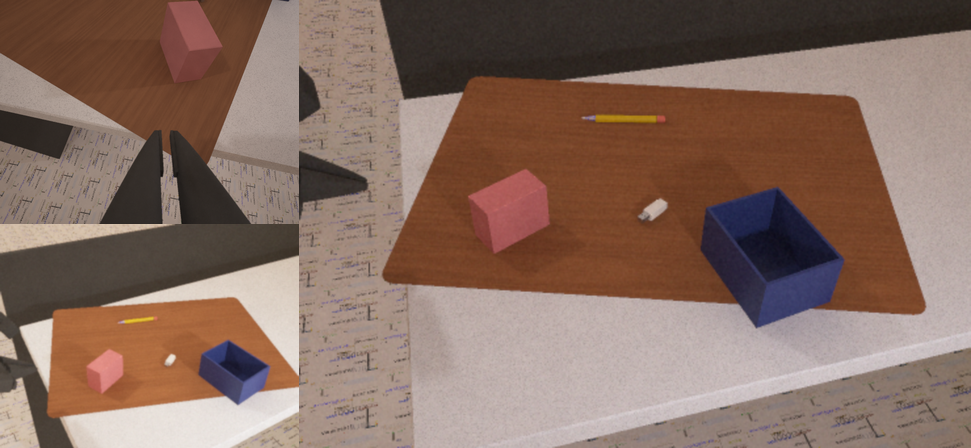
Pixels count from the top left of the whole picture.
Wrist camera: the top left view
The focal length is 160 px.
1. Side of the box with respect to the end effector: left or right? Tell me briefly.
For the box, it's right.
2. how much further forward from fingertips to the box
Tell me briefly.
Estimated 0.108 meters.
